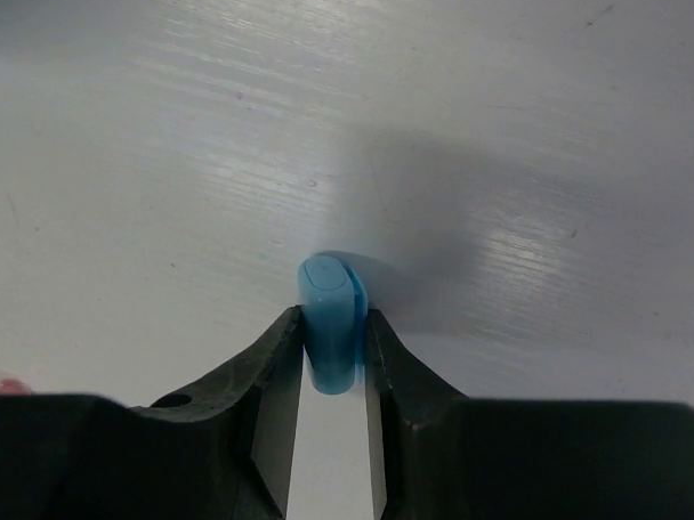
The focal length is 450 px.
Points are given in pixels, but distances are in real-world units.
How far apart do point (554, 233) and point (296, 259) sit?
7.6 cm

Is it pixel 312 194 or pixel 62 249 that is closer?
pixel 312 194

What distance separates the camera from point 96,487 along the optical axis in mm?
37

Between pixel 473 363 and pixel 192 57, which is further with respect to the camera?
pixel 473 363

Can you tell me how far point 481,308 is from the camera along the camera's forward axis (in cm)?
13.8

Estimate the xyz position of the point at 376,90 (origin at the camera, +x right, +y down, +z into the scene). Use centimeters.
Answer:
(0.7, -4.2, 11.1)

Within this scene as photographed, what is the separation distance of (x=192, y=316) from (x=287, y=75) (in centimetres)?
9.4

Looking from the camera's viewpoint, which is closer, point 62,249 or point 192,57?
point 192,57

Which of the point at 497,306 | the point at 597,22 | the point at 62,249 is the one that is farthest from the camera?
the point at 62,249

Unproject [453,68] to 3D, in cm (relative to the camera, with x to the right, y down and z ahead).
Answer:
(2.5, -4.5, 10.5)

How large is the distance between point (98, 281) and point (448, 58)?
14.0 cm

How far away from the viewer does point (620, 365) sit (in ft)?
0.458

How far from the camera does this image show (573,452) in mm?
31

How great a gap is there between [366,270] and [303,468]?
113 mm

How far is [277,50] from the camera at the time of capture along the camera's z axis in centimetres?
11.0

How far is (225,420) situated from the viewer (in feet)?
0.198

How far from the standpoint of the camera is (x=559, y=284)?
0.423ft

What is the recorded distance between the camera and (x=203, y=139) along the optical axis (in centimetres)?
12.7

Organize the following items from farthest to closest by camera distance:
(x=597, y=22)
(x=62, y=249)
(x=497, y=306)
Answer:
(x=62, y=249) → (x=497, y=306) → (x=597, y=22)

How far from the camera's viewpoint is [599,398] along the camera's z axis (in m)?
0.148

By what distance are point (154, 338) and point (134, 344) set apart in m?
0.012

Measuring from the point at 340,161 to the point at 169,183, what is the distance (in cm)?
5.4

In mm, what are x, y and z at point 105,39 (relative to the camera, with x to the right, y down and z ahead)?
(-63, -58, 117)
